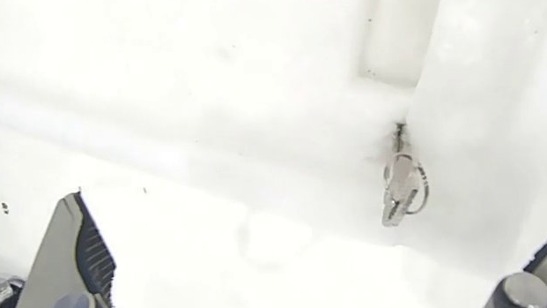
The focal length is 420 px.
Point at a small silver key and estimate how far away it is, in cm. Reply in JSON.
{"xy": [402, 176], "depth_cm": 14.6}
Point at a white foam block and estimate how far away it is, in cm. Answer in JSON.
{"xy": [258, 57], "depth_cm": 15.8}
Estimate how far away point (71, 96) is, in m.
0.190
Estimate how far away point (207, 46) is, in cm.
16.3
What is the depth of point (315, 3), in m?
0.144
